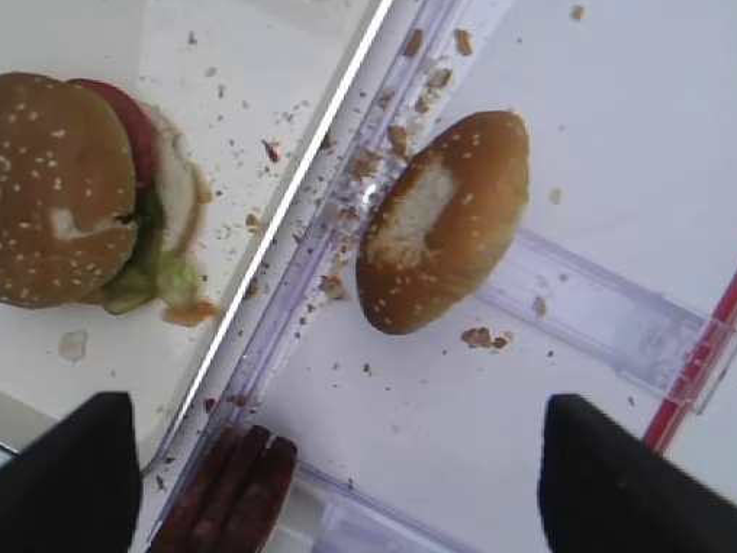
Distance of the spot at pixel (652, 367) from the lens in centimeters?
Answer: About 30.7 centimetres
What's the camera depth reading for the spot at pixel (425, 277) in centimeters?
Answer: About 22.6 centimetres
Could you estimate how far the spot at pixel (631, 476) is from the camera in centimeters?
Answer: About 9.1 centimetres
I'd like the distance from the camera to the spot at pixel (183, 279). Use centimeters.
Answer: About 29.3 centimetres
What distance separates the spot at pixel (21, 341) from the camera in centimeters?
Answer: About 30.8 centimetres
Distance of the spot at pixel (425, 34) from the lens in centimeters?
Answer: About 29.7 centimetres
